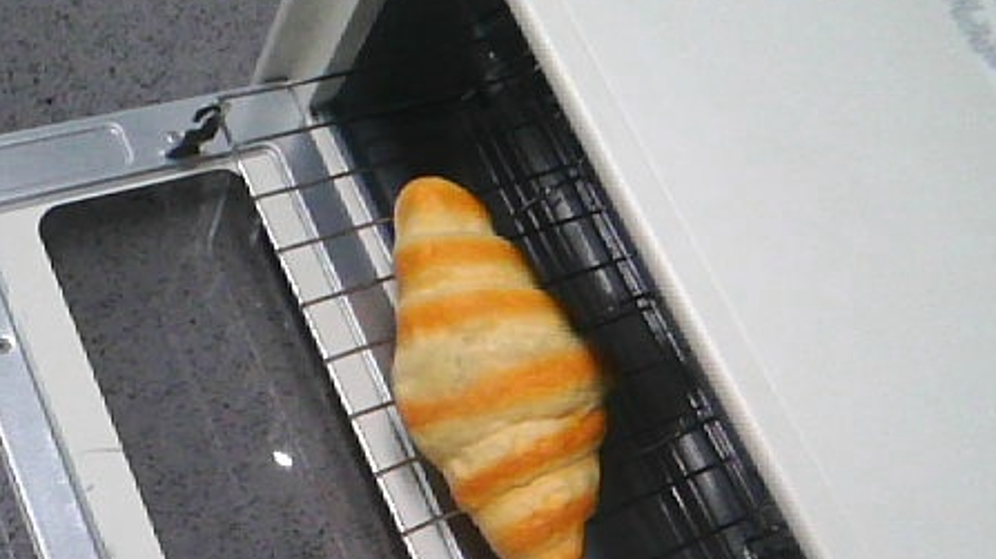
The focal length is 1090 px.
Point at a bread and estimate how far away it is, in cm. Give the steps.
Pixel: (502, 386)
Opposite edges: (394, 239), (587, 517)
Apparent span = √((587 - 394)² + (517 - 239)²) = 338 px
Actual span ≈ 12.0 cm
Distance from the camera = focal length · actual span / apparent span = 1090 · 12.0 / 338 = 38.7 cm
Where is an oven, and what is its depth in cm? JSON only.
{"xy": [758, 119], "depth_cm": 33.1}
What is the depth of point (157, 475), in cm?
42.9
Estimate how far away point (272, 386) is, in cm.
46.1
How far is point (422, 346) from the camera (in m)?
0.374
